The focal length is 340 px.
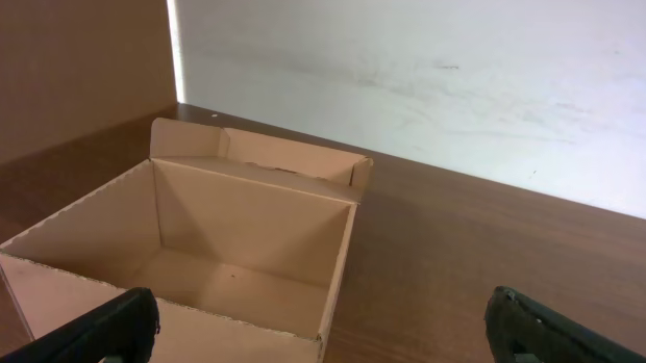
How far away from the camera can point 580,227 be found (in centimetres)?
48.1

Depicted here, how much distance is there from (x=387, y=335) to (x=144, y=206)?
0.806 feet

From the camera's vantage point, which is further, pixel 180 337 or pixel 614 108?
pixel 614 108

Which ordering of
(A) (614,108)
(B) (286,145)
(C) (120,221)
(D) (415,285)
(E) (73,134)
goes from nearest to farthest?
(C) (120,221) → (D) (415,285) → (B) (286,145) → (A) (614,108) → (E) (73,134)

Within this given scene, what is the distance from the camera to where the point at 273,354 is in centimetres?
17.5

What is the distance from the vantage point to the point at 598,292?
1.198ft

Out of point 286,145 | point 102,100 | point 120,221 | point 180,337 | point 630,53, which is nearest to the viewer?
point 180,337

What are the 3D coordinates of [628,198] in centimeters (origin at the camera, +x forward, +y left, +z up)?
(52.5, -48.5, -2.6)

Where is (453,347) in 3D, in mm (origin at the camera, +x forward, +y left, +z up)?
(287, -113, -144)

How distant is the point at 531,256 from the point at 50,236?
0.48 metres

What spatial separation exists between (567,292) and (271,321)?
0.32 meters

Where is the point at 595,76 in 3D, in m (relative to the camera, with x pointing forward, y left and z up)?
(0.476, -0.391, 0.151)

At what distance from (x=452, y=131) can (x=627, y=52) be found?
24.7 cm

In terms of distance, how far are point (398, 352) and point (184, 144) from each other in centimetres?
28.8

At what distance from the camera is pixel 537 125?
0.53 metres

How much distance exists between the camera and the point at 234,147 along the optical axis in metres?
0.43

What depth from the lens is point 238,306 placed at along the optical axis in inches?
11.83

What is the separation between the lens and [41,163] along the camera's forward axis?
1.543 feet

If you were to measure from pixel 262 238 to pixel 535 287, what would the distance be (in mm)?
298

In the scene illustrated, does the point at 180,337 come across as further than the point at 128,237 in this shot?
No

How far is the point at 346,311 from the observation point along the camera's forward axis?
12.16 inches

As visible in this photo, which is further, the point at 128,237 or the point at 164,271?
the point at 164,271

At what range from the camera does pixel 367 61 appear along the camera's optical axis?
22.84 inches
